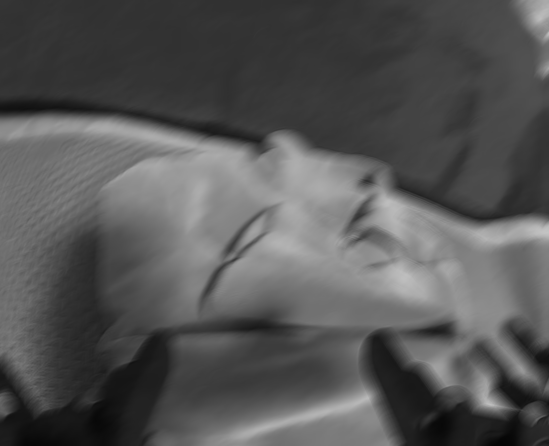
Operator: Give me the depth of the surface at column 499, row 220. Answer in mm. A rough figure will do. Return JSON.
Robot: {"answer_mm": 608}
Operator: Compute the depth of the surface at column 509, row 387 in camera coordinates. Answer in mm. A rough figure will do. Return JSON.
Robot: {"answer_mm": 201}
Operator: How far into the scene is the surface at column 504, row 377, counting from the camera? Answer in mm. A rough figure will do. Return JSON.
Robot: {"answer_mm": 213}
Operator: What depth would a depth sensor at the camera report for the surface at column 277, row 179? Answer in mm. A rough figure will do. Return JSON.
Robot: {"answer_mm": 308}
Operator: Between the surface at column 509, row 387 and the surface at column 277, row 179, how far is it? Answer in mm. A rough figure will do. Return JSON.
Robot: {"answer_mm": 308}
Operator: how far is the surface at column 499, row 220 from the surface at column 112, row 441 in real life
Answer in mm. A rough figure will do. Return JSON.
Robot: {"answer_mm": 798}
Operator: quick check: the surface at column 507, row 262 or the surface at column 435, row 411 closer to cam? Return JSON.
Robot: {"answer": "surface at column 435, row 411"}
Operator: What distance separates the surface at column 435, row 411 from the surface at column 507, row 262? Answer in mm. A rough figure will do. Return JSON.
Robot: {"answer_mm": 668}
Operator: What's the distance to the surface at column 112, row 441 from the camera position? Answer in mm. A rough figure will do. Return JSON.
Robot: {"answer_mm": 56}
